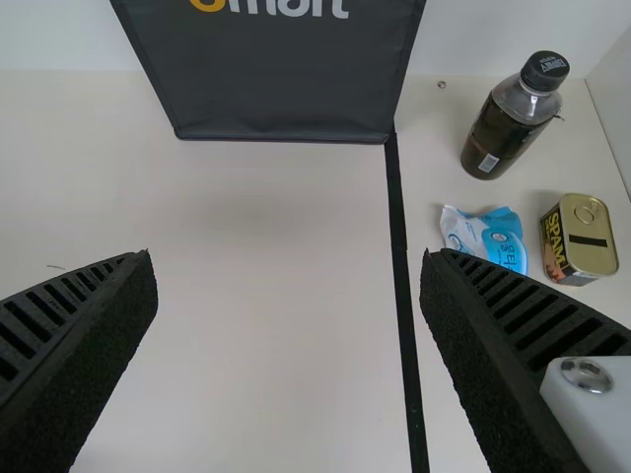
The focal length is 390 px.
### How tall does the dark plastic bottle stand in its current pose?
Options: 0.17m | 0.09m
0.17m

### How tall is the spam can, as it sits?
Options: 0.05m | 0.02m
0.05m

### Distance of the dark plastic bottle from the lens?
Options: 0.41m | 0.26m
0.41m

